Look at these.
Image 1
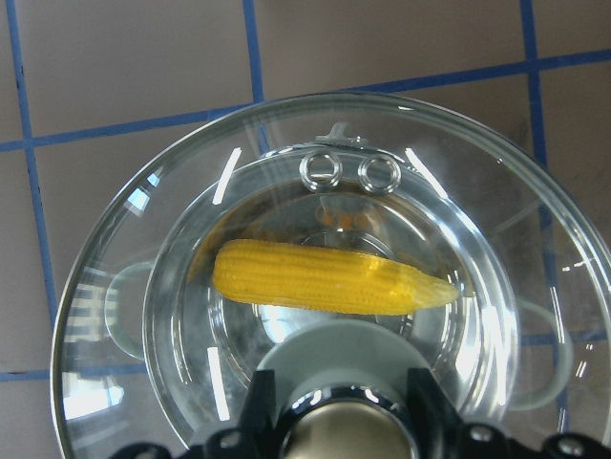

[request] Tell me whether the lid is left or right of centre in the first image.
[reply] right
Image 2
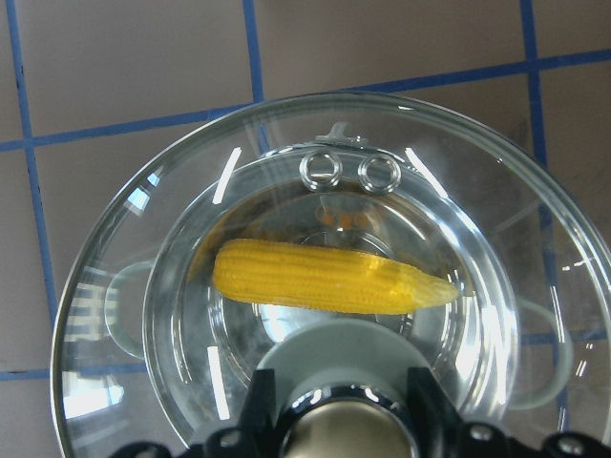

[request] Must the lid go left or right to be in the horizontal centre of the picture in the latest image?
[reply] left
